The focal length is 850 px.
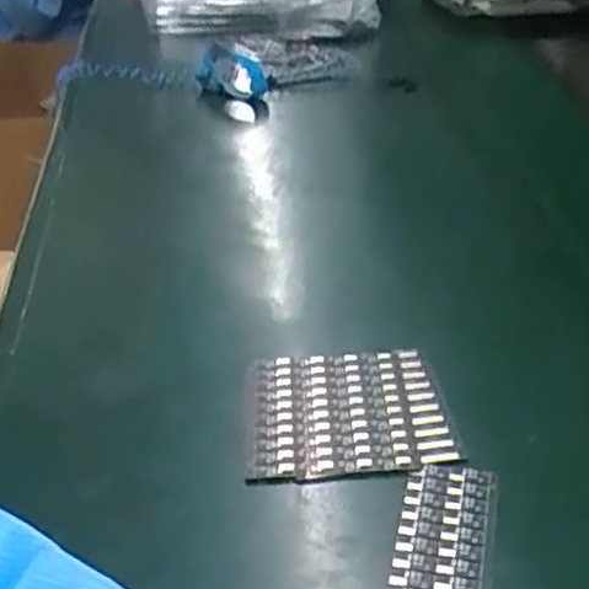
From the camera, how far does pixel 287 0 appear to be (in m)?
1.036

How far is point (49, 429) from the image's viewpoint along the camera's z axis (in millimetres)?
460

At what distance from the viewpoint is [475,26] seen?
3.704 ft

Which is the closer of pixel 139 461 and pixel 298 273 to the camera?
pixel 139 461

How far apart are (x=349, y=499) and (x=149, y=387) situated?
136 mm

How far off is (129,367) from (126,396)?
0.033 meters

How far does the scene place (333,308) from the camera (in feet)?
4.164

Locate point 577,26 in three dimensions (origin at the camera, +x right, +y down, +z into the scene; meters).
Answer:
(0.353, -0.329, 1.094)

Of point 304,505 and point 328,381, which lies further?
point 328,381

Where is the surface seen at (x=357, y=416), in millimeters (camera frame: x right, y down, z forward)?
(34, 66, 452)

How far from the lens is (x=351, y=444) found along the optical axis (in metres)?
0.432

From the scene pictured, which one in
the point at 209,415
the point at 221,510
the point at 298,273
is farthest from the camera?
the point at 298,273

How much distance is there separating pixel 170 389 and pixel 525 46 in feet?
2.826

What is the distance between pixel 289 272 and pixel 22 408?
2.610 ft

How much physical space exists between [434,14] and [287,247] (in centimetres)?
35.7

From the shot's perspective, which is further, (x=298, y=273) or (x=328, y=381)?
(x=298, y=273)

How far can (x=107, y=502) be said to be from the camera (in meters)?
0.411

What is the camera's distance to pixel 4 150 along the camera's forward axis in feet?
4.423

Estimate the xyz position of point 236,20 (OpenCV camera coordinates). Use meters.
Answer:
(-0.069, -0.331, 1.112)

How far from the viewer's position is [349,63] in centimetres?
94.4

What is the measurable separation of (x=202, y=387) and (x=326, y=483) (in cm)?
10.4

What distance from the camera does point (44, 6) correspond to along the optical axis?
60.84 inches

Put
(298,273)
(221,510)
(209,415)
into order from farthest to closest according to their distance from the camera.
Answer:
(298,273), (209,415), (221,510)
